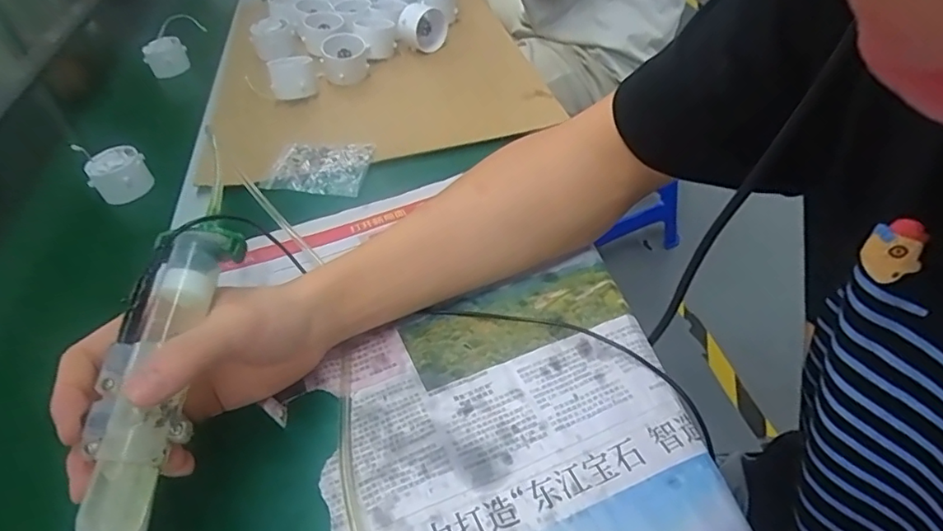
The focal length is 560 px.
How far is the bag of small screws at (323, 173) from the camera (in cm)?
52.1
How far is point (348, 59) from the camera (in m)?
0.62
